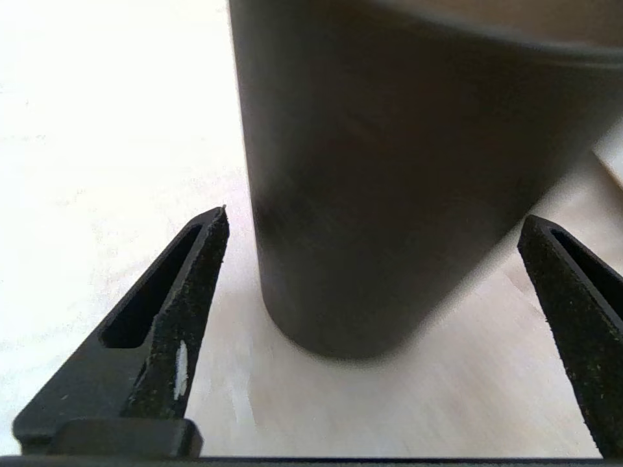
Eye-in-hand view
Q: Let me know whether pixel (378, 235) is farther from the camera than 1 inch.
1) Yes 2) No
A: 1
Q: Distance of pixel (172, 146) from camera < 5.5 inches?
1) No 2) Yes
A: 1
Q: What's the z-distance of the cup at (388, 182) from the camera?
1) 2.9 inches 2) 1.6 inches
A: 1
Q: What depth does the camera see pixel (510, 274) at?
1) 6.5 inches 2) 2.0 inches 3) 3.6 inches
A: 1
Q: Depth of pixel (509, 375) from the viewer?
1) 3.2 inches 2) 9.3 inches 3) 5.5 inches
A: 3
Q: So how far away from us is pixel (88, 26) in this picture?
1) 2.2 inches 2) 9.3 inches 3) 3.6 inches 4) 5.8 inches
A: 2
